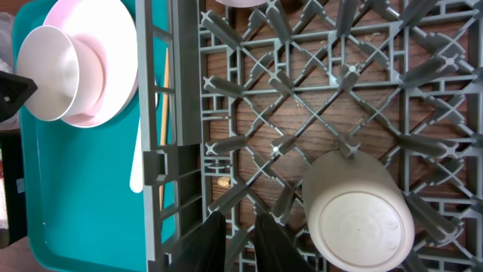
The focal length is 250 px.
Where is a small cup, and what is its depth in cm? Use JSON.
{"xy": [57, 60], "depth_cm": 34.2}
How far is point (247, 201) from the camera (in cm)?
27.9
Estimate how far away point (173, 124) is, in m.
0.238
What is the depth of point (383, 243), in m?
0.134
